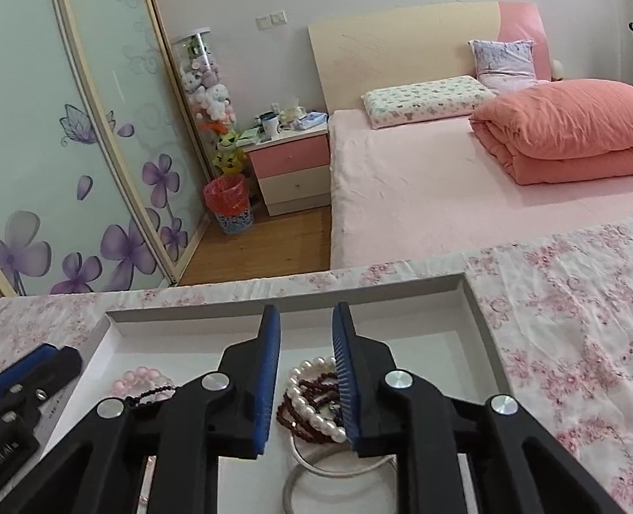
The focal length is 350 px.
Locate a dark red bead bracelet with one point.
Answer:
(292, 419)

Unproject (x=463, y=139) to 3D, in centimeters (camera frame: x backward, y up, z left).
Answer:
(-124.8, 46.0, -59.1)

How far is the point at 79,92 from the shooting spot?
1.082 meters

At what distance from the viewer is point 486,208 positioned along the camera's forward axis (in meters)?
0.875

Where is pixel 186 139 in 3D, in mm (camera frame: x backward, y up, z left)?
(-1963, 721, 809)

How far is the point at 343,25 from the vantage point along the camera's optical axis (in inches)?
63.85

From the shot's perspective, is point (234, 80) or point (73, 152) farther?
point (234, 80)

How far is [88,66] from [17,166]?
1.970 feet

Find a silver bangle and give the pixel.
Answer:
[293, 501]

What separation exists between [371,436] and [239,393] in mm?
31

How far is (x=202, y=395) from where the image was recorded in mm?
71

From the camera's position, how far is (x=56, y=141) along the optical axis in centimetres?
98.0

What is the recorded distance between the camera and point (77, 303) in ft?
1.254

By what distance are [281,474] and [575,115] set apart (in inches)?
43.71

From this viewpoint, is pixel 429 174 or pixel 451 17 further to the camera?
pixel 451 17

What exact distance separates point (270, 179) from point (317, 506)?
1.842m

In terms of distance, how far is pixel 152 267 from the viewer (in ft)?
5.084

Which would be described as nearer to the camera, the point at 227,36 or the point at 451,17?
the point at 451,17

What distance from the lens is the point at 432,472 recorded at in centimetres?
5.3
